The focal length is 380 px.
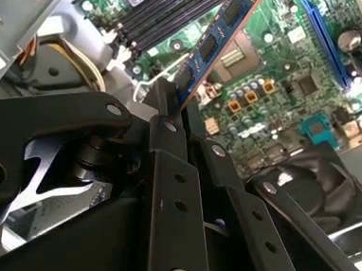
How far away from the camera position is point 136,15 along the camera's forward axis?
0.309 metres

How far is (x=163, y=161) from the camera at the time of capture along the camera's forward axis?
0.314 ft

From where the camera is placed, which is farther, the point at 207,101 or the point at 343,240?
the point at 207,101

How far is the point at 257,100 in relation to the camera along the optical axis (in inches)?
14.72

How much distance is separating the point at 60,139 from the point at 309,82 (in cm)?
31.5

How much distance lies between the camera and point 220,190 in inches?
3.95

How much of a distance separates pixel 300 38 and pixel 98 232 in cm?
31.0

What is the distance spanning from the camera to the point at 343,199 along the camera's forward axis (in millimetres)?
295

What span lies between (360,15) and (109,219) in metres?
0.328

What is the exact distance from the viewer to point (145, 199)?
84mm

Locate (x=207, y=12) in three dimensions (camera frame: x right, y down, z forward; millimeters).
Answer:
(22, -106, 318)

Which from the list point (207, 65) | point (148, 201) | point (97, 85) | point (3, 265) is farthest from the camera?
point (97, 85)

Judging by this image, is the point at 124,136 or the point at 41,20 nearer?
the point at 124,136

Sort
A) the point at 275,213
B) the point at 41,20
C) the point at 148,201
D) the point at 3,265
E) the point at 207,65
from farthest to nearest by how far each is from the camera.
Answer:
the point at 41,20 → the point at 207,65 → the point at 275,213 → the point at 148,201 → the point at 3,265

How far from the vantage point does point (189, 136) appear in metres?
0.126

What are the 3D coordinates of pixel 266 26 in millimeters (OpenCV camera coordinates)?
(74, -96, 330)

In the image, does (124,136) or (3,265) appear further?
(124,136)

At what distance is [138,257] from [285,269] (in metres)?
0.031

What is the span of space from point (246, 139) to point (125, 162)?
30.2cm

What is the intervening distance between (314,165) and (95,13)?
0.755ft

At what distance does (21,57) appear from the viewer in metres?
0.284

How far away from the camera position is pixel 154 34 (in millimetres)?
321

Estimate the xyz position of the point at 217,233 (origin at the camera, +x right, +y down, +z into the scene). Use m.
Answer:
(0.008, 0.023, 0.090)
